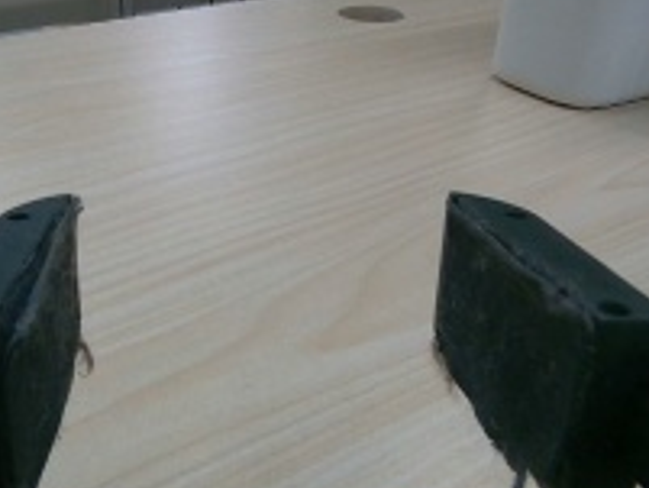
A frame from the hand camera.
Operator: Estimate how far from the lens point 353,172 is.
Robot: ~11.5 inches
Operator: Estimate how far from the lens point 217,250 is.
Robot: ~9.2 inches
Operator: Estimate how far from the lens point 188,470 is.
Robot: ~6.2 inches
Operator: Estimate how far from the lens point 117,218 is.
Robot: ~9.6 inches
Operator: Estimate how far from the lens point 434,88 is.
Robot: ~15.2 inches
